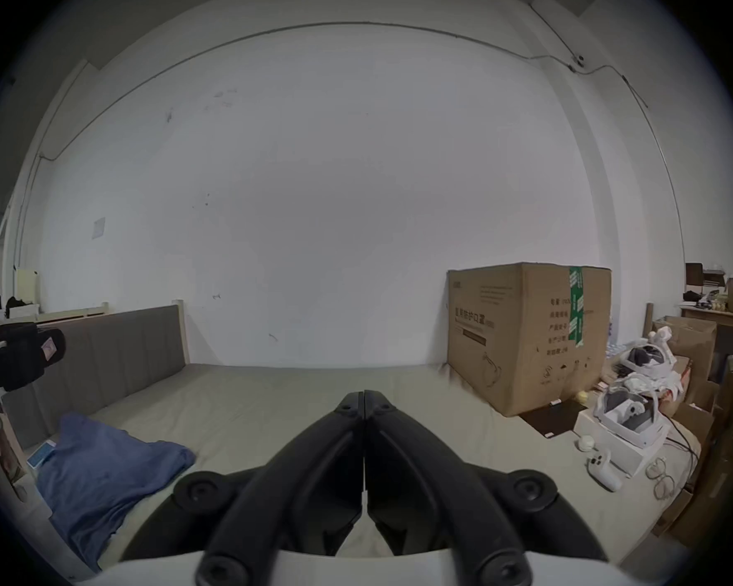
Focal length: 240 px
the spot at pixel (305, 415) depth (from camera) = 27.3 inches
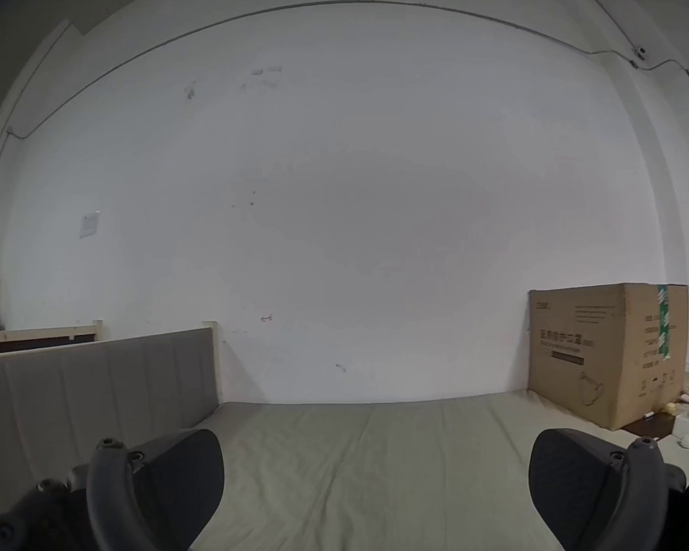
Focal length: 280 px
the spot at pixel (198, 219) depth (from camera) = 51.1 inches
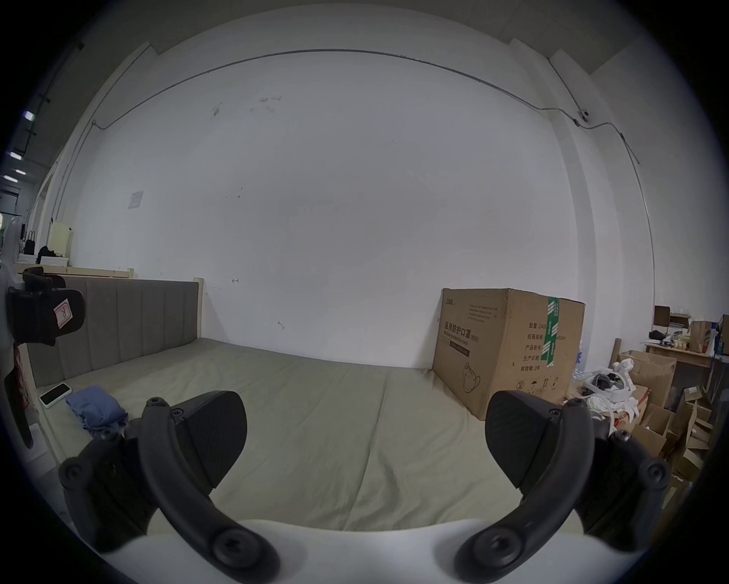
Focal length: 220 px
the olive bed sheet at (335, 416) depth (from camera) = 24.6 inches
